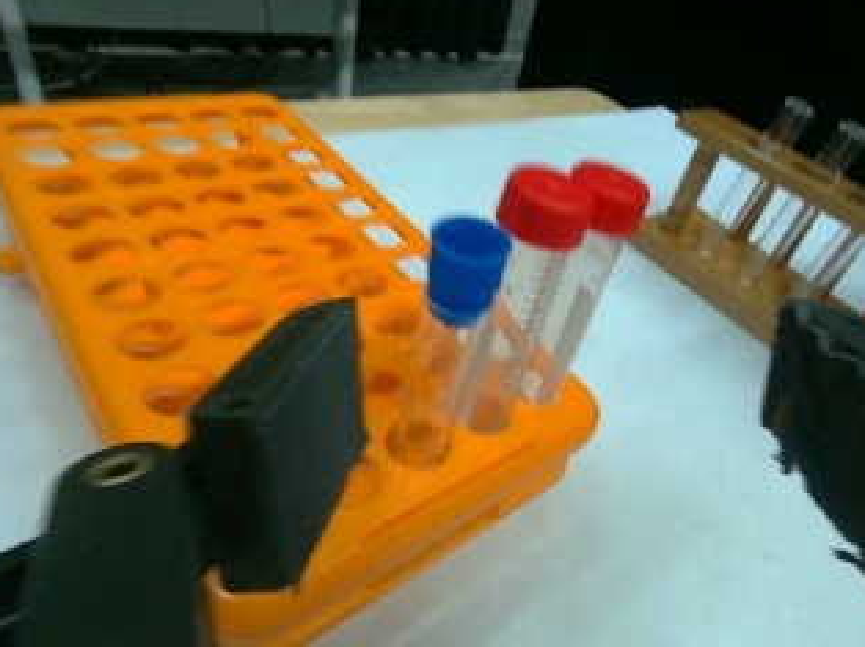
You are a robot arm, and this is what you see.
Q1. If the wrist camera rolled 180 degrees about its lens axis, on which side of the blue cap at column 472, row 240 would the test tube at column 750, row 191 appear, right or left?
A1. left

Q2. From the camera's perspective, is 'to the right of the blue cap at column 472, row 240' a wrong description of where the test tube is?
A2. no

